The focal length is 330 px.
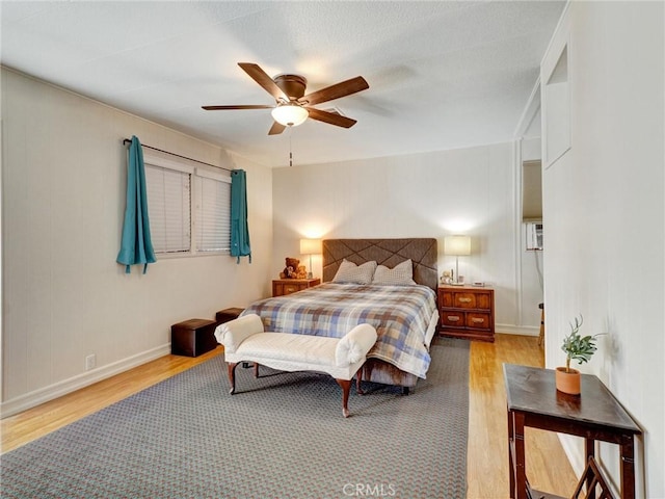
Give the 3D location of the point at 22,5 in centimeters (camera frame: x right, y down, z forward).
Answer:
(-175, -138, 185)

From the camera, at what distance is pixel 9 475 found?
5.93 feet

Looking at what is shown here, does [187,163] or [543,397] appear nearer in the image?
[543,397]

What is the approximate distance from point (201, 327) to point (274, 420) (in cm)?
182

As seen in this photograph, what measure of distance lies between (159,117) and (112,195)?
3.22 feet

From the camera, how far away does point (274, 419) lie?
2.36 meters

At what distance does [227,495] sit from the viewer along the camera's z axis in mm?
1650

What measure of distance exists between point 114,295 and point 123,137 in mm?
1604

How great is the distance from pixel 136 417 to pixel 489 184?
4.69 meters

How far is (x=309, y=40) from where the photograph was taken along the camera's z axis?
2.16 metres

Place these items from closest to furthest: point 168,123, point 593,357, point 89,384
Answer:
1. point 593,357
2. point 89,384
3. point 168,123

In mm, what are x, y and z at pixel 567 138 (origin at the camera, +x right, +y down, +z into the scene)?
(1378, -648, 1918)

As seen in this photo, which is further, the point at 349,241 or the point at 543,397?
the point at 349,241

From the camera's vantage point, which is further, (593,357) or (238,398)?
(238,398)

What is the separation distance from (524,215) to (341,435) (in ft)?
12.2

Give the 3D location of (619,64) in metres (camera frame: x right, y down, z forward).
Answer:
(1.13, -0.73, 1.29)

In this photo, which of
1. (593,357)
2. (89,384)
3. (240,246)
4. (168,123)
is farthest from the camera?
(240,246)

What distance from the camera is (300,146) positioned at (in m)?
4.53

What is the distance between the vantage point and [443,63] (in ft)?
8.17

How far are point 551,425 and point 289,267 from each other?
4373 millimetres

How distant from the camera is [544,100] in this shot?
2406 millimetres

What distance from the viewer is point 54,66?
248 cm

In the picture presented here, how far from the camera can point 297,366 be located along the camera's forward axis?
2500 mm
